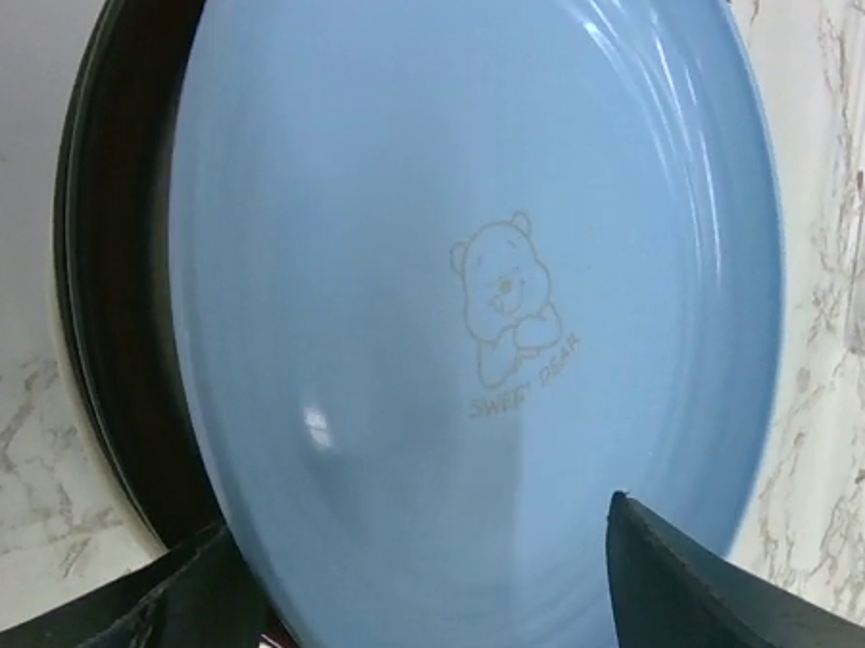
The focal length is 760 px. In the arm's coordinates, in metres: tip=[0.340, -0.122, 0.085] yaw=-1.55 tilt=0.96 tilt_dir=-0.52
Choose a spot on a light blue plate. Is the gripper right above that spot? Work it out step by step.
Light blue plate: pixel (475, 220)
Going straight down, the gripper lands at: (393, 506)
Offset right in the picture: about 0.023 m
Offset up in the picture: about 0.063 m
Picture right, in the arm's axes = (cos(yaw), sin(yaw)) = (cos(-1.55), sin(-1.55)) = (0.021, -1.000)
Picture up, in the arm's axes = (-sin(yaw), cos(yaw)) = (1.000, 0.021)
Move = offset right * picture right + offset up * picture up = 0.023 * (0.021, -1.000) + 0.063 * (1.000, 0.021) = (0.063, -0.022) m
Target = tip + move = (0.340, -0.122) + (0.063, -0.022) = (0.403, -0.144) m
Distance to move = sqrt(0.063^2 + (-0.022)^2) = 0.067 m
Lined up (within 0.02 m)? 0.067 >= 0.02, so no
